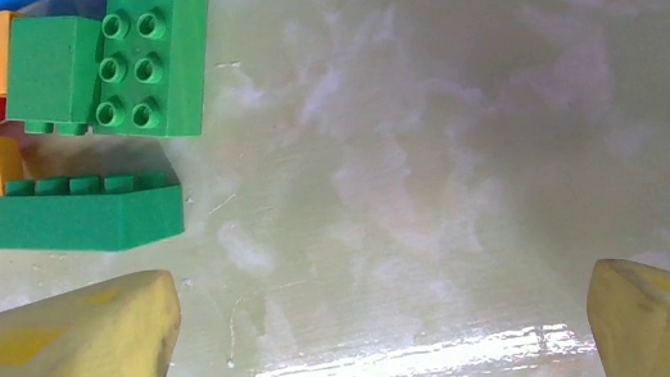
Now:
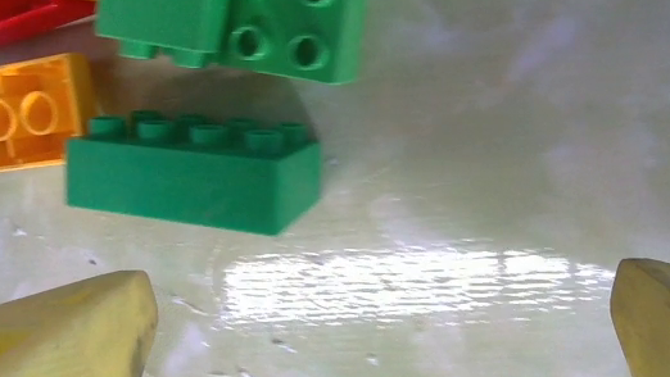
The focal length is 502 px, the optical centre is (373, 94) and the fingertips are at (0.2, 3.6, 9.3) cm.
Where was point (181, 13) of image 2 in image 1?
[57, 97]
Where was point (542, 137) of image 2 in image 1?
[328, 162]
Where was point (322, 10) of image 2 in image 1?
[154, 85]
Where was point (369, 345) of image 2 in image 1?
[226, 350]
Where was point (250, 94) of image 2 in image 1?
[132, 155]
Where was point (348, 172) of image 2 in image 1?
[202, 207]
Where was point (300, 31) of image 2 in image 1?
[140, 101]
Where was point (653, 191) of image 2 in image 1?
[411, 195]
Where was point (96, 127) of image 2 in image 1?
[10, 187]
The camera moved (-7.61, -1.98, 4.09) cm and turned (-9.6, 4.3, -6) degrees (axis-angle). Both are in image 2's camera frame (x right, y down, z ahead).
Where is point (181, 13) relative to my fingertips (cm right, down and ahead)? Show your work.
In image 1: (57, 97)
Lens distortion: small
With the camera's turn undone = (57, 97) rotated by (9.6, -4.3, 6) degrees = (1, -28)
Disparity in x = 1 − 181 = -180 px
Pixels from centre = 1 − 373 = -372 px
Depth = (focal length × move right − pixels from centre × move ahead) ÷ disparity = (502 × (-7.61) − (-372) × 4.09) ÷ (-180) = (-3820.22 − (-1521.48)) ÷ (-180) = -2298.74 ÷ (-180) = 12.8 cm
Right of the camera = (x − centre x) × depth ÷ focal length = (181 − 373) × 12.8 ÷ 502 = -4.9 cm
Down from the camera = (y − centre y) × depth ÷ focal length = (13 − 94) × 12.8 ÷ 502 = -2.1 cm
From the fingertips = (right, down, depth) − fingertips = (-4.9, -2.1, 12.8) − (0.2, 3.6, 9.3) = (-5.1, -5.7, 3.5) cm
Is that point where the fingertips would close? no
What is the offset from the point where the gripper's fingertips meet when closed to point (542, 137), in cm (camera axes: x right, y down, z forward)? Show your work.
In image 1: (328, 162)
Lens distortion: small
With the camera's turn undone = (328, 162) rotated by (9.6, -4.3, 6) degrees = (288, 71)
Disparity in x = 288 − 542 = -254 px
Pixels from centre = 288 − 373 = -85 px
Depth = (focal length × move right − pixels from centre × move ahead) ÷ disparity = (502 × (-7.61) − (-85) × 4.09) ÷ (-254) = (-3820.22 − (-347.65)) ÷ (-254) = -3472.57 ÷ (-254) = 13.7 cm
Right of the camera = (x − centre x) × depth ÷ focal length = (542 − 373) × 13.7 ÷ 502 = 4.6 cm
Down from the camera = (y − centre y) × depth ÷ focal length = (137 − 94) × 13.7 ÷ 502 = 1.2 cm
From the fingertips = (right, down, depth) − fingertips = (4.6, 1.2, 13.7) − (0.2, 3.6, 9.3) = (4.4, -2.4, 4.4) cm
Is that point where the fingertips would close? no
